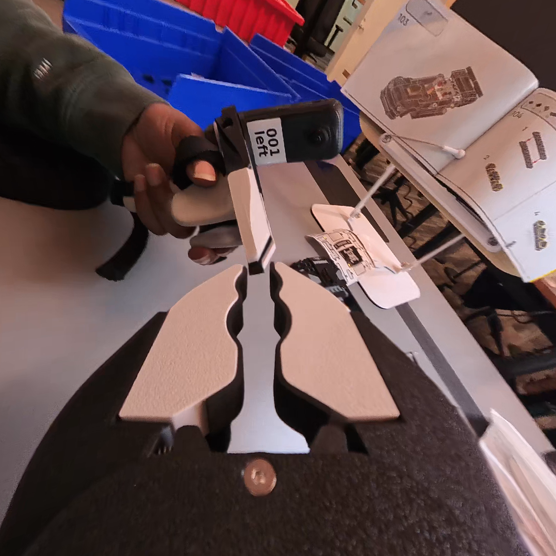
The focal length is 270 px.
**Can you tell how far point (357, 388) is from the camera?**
7.1 cm

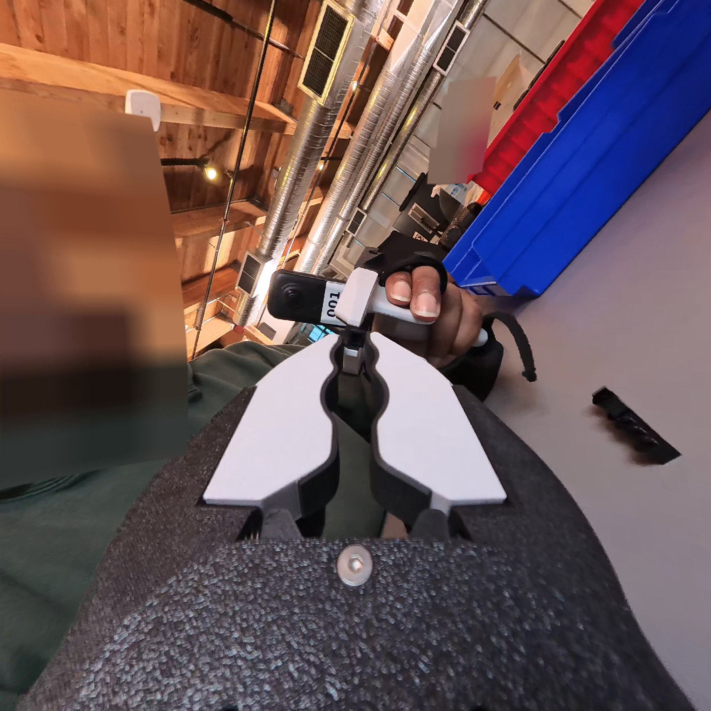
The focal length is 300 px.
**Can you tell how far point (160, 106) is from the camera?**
224.4 cm

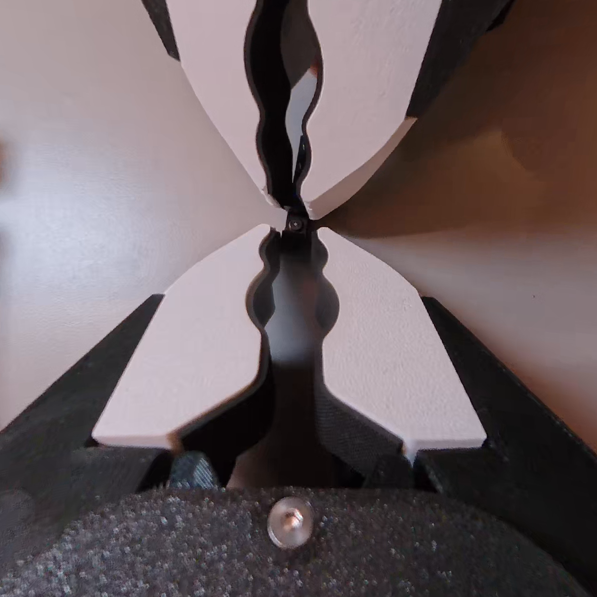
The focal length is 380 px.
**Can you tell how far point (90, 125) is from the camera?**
16.1 cm

